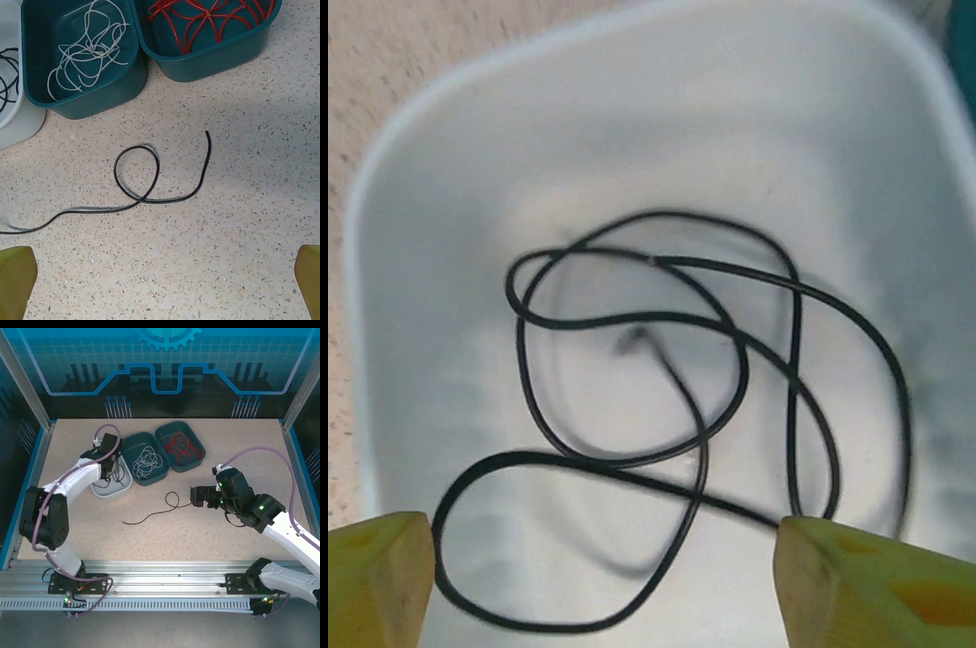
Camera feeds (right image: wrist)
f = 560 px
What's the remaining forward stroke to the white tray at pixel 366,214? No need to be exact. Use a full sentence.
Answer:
In the gripper's forward direction, the gap from the tips to the white tray at pixel 366,214 measures 9 centimetres.
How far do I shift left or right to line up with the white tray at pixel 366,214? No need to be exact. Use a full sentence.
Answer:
Relative to the jaws, the side-to-side position of the white tray at pixel 366,214 is 7 centimetres left.
